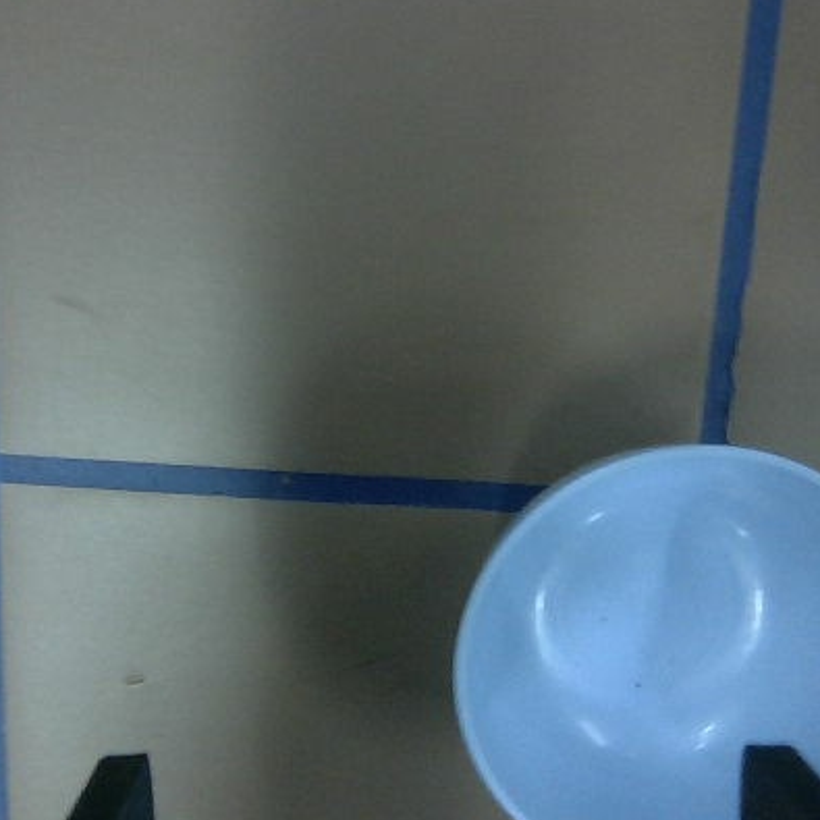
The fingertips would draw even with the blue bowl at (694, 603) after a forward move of 15.3 cm.
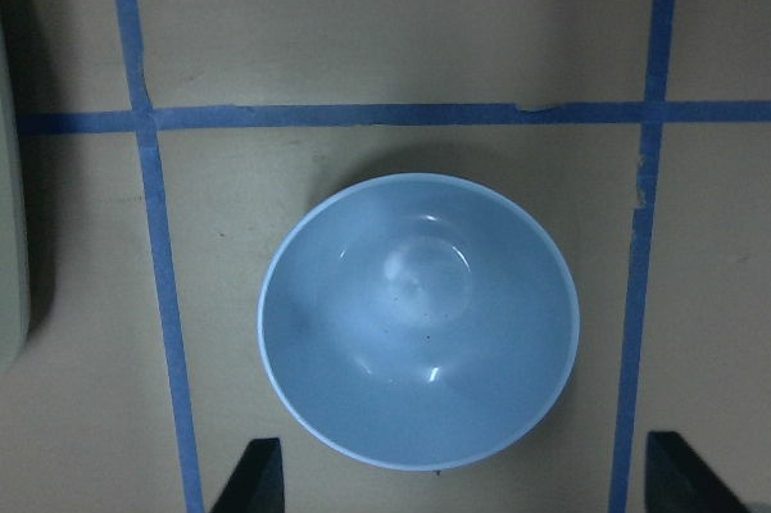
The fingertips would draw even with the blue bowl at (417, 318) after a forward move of 14.7 cm.
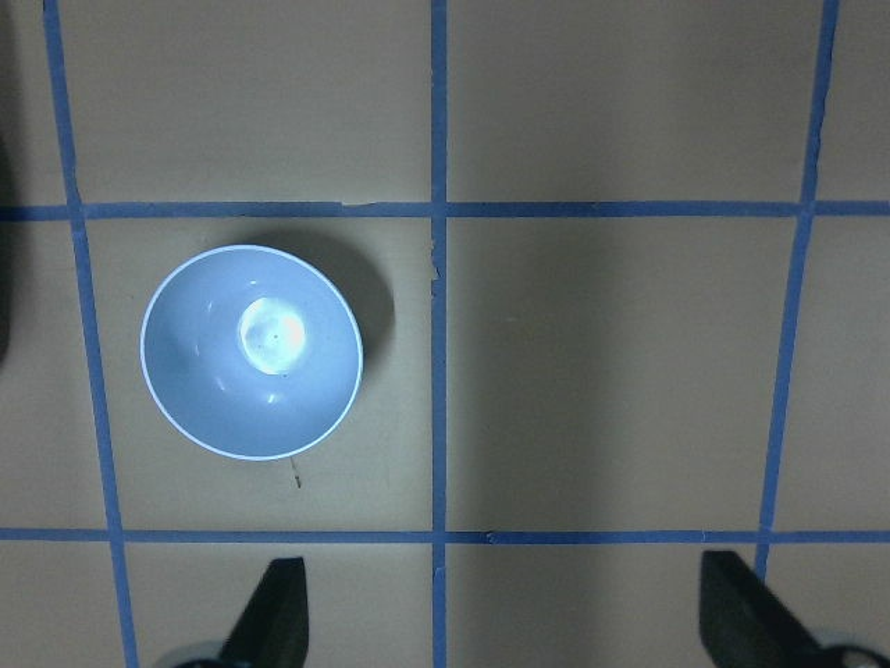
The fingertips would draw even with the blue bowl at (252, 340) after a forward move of 28.8 cm.
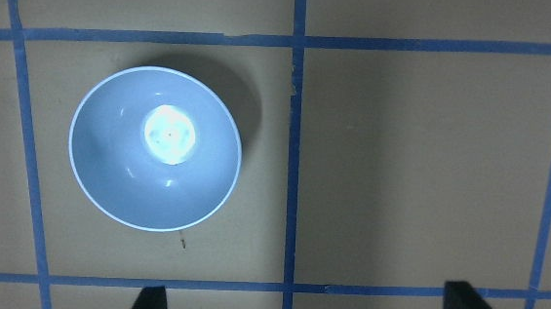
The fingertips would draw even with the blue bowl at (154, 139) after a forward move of 25.1 cm.
